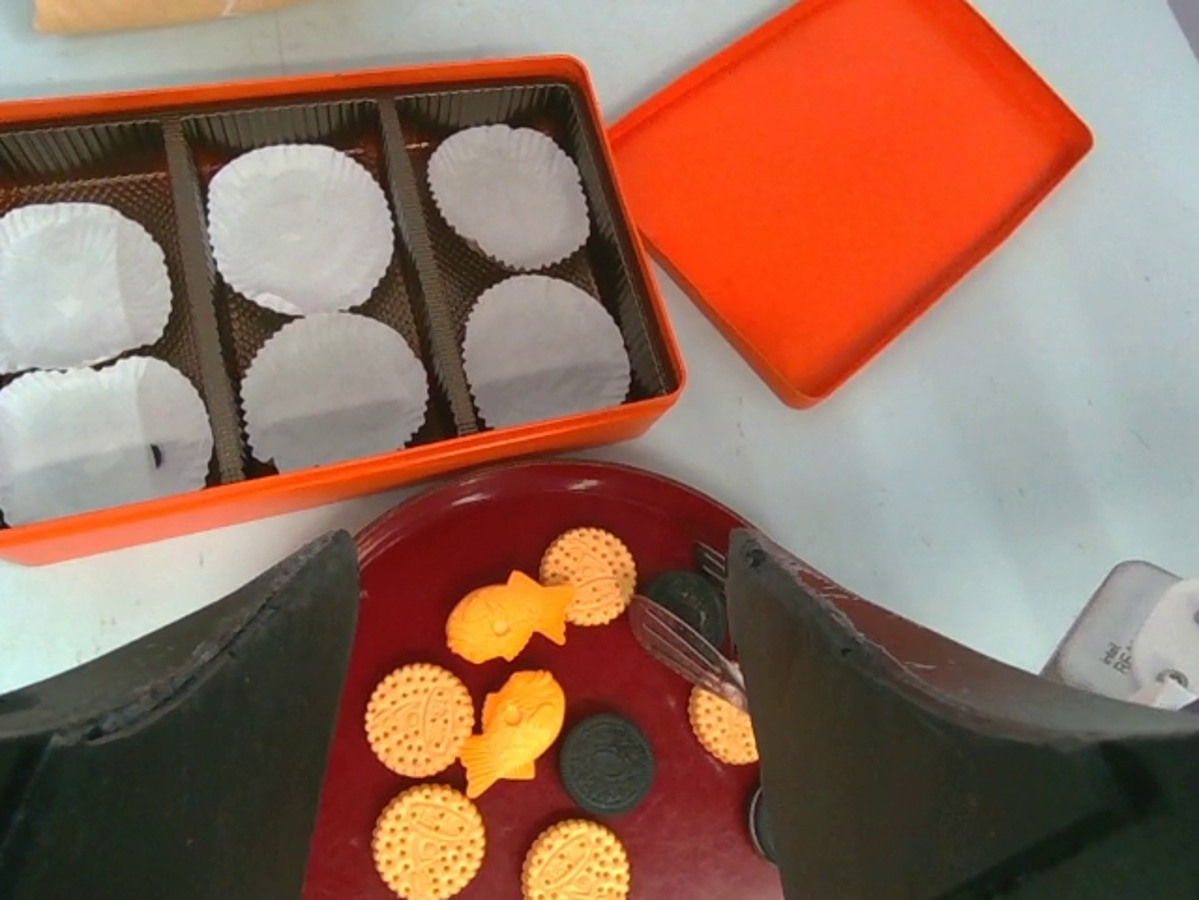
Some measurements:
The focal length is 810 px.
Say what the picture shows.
A gripper's dark fingers reach over a dark red plate of cookies and fish-shaped pieces, beside an open orange box lined with white paper cups.
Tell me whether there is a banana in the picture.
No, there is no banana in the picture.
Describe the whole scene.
On a pale tabletop, an open orange box holds white paper cups in a dark divided insert, with a flat orange lid or tray lying to its right. Below the box is a dark red round plate with tan and black round cookies, two orange fish-shaped pieces and a clear utensil. Two dark gripper fingers come in from the bottom of the view.
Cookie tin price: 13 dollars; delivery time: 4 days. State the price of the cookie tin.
The cookie tin costs 13 dollars.
Can you estimate how wide the black disc @ (607, 764) actually is (millimeters)? Leave out the unit.
45
